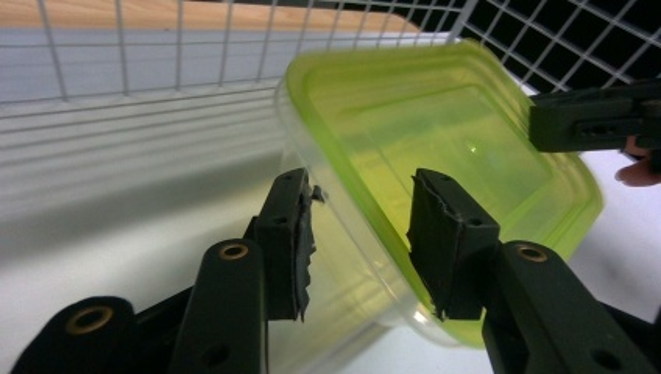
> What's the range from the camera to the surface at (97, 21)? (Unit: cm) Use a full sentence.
The distance from the camera to the surface at (97, 21) is 22.0 centimetres.
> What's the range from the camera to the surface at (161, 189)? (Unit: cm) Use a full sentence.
The distance from the camera to the surface at (161, 189) is 14.1 centimetres.
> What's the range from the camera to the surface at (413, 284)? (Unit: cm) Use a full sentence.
The distance from the camera to the surface at (413, 284) is 9.8 centimetres.
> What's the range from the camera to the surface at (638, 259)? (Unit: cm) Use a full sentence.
The distance from the camera to the surface at (638, 259) is 25.0 centimetres.
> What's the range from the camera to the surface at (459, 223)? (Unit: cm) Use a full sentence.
The distance from the camera to the surface at (459, 223) is 7.5 centimetres.
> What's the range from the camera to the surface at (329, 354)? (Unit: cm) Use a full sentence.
The distance from the camera to the surface at (329, 354) is 13.3 centimetres.
